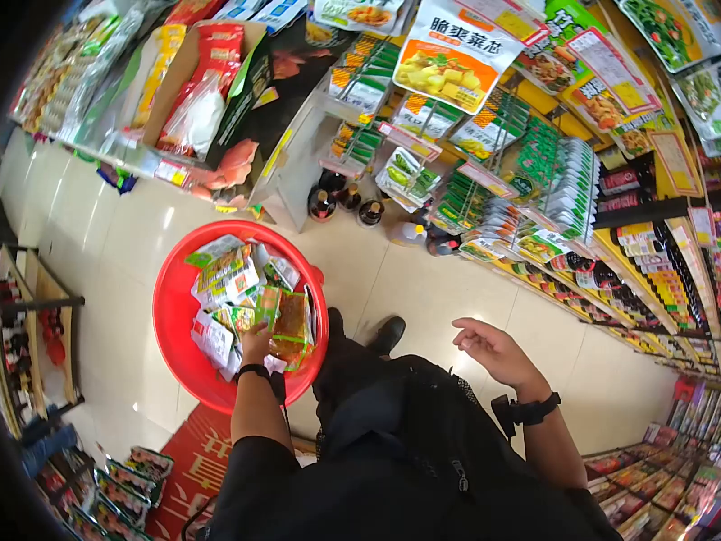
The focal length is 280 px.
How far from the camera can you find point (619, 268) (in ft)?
1.906

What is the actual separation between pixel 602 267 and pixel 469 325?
0.858 metres

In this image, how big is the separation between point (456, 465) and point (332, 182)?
1150 mm

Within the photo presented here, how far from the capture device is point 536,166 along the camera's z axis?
440 millimetres

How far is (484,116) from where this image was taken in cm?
42.5

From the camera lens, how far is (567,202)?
444 millimetres

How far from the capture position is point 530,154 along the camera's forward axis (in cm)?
43.4

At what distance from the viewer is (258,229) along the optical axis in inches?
25.00

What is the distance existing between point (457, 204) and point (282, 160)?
1.404 feet

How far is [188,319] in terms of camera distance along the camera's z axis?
28.90 inches

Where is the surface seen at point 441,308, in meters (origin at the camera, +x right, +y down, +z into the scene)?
(0.405, 0.195, 1.355)

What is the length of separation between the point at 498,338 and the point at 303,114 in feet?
1.719

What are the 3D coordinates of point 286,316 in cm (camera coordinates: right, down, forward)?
(-21.4, 13.1, 77.0)

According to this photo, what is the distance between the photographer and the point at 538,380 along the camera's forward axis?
32.0 cm

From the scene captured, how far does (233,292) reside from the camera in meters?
0.720

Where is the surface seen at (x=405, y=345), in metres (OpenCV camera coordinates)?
(0.210, 0.357, 1.274)

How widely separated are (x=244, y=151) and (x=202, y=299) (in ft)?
1.598
